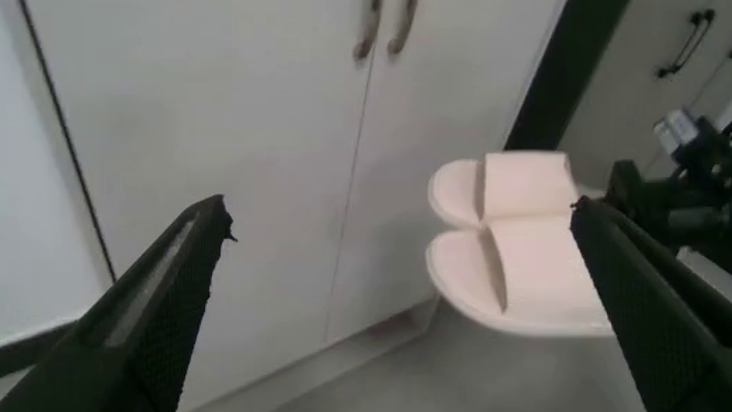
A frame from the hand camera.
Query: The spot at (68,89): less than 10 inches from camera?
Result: Yep
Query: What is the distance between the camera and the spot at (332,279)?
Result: 388 millimeters
